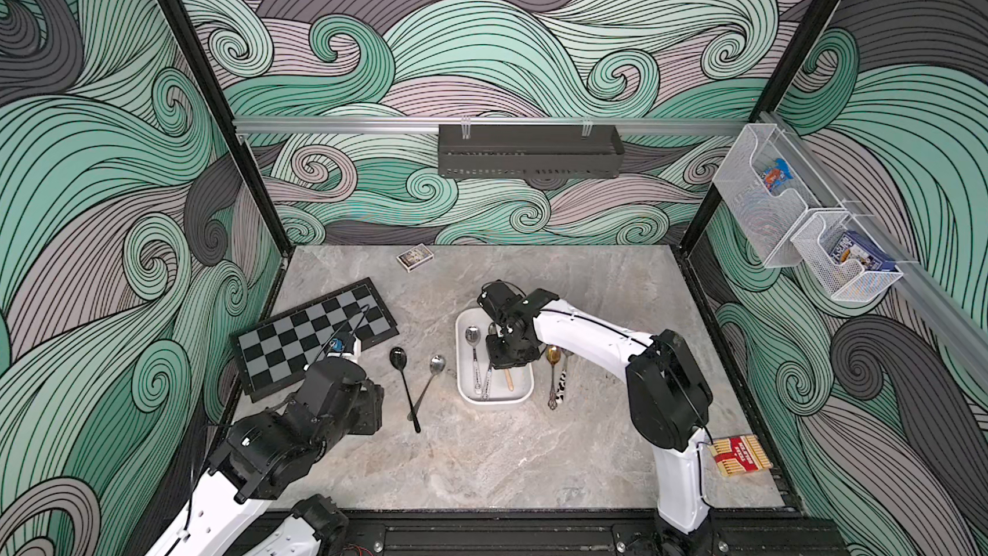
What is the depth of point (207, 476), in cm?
43.8
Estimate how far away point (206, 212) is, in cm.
91.4
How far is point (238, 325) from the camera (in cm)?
103.6
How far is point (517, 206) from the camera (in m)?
1.188
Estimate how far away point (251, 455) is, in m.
0.441
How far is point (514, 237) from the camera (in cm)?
125.7
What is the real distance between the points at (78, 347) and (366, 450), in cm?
50.6
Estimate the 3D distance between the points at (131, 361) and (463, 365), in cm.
62.3
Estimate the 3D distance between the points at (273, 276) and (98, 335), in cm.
59.1
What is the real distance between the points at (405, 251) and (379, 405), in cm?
64.5
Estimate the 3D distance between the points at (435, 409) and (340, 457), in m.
0.214
